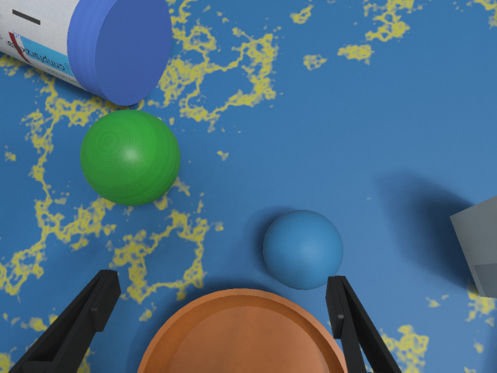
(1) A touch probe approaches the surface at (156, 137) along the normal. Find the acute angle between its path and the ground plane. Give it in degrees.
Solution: 39 degrees.
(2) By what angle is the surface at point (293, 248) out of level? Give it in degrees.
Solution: 11 degrees.
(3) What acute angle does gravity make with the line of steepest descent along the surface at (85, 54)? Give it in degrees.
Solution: 48 degrees.
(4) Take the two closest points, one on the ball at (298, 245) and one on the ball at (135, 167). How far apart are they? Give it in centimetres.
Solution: 4.7 cm.
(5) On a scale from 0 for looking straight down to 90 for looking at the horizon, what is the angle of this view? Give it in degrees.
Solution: 16 degrees.
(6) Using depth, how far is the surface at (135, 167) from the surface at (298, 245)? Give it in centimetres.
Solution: 7.1 cm.
